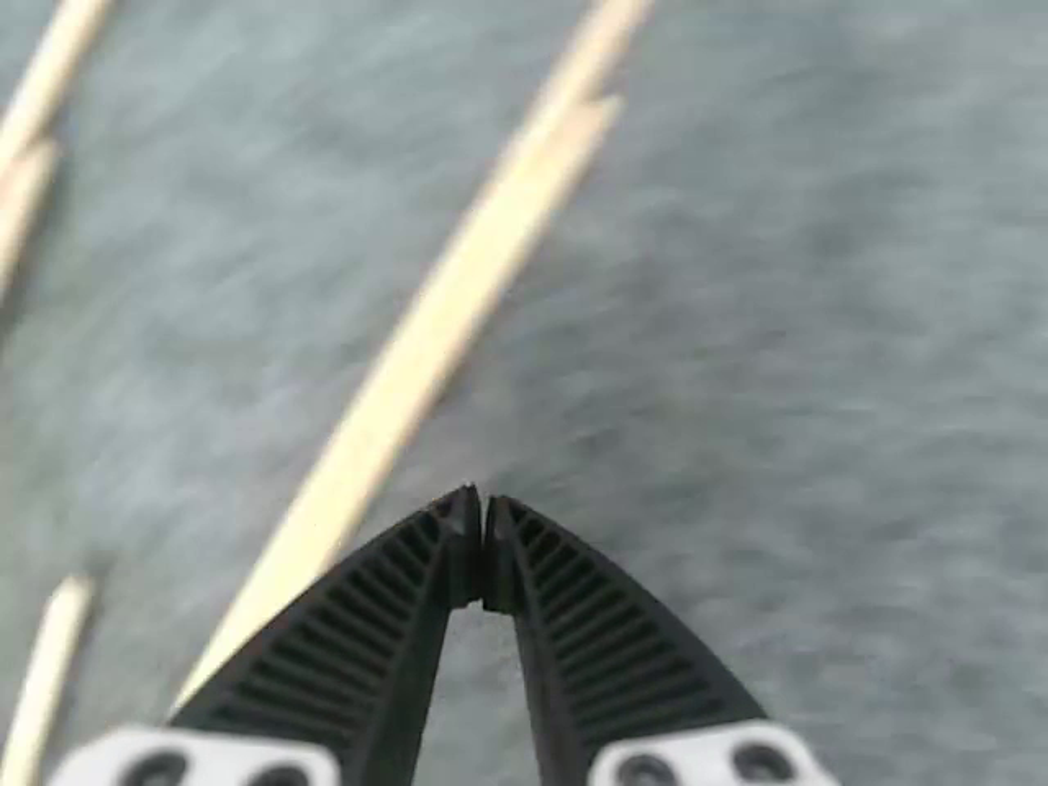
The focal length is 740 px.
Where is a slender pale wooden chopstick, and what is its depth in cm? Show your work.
Pixel: (547, 154)
Endpoints: (389, 340), (446, 376)
Span in pixels = sqrt((446 - 389)^2 + (376 - 340)^2) = 67 px
Physical span: about 1.3 cm
Distance from the camera = focal length * physical span / span in pixels = 740 * 1.3 / 67 = 14.4 cm
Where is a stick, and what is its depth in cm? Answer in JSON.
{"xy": [71, 601], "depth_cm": 14.2}
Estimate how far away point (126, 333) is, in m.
0.144
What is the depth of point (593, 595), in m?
0.101
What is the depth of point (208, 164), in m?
0.143
